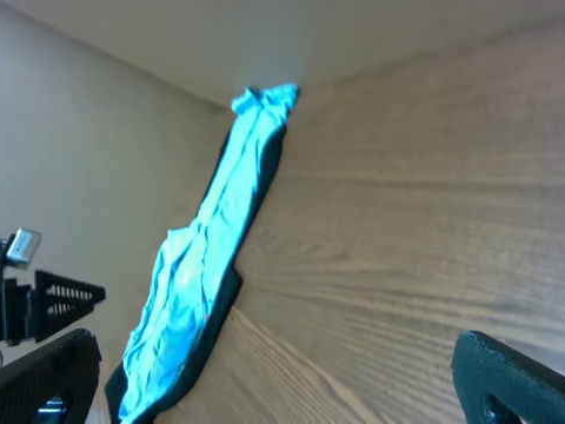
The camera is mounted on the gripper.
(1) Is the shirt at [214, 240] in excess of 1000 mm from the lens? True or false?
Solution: False
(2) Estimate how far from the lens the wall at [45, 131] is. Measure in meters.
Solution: 0.809 m
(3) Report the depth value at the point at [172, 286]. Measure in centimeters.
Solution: 70.0 cm
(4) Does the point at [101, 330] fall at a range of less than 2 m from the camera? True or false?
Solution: True
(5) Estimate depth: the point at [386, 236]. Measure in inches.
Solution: 15.4 in
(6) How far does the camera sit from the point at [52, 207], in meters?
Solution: 0.842 m
